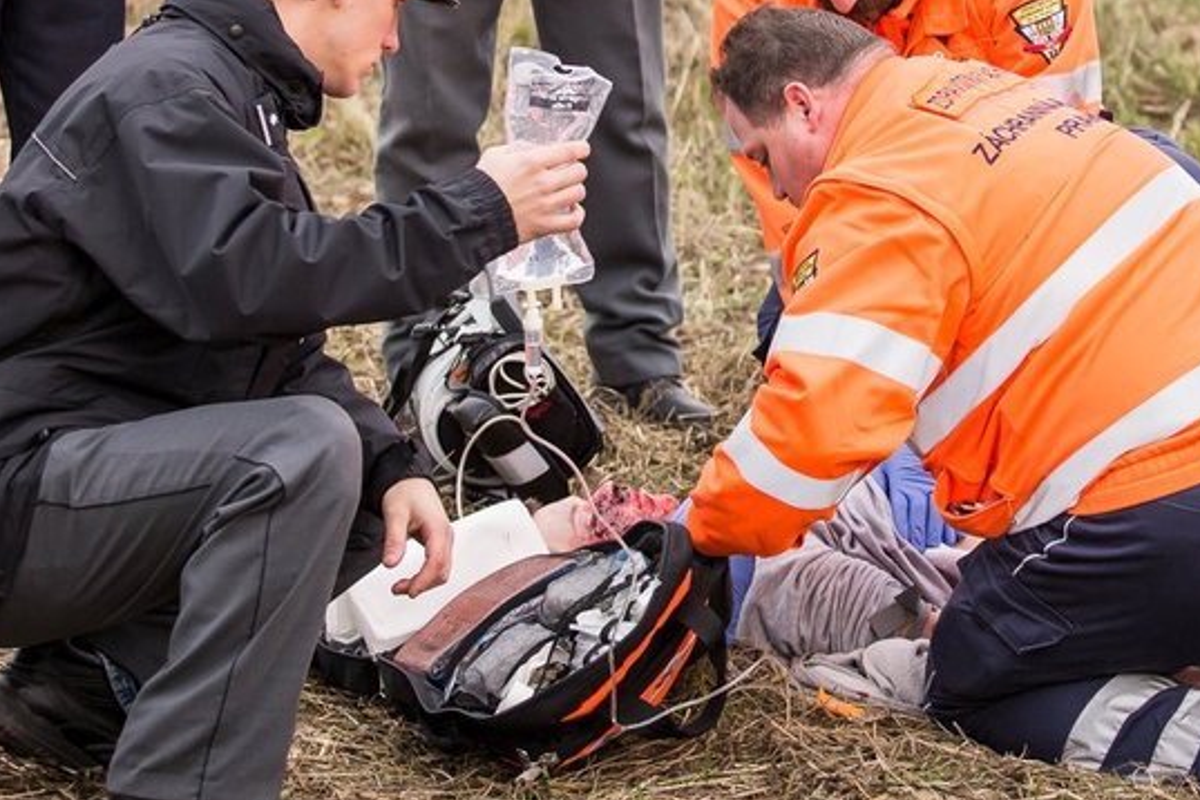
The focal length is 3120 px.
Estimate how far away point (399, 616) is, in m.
4.762
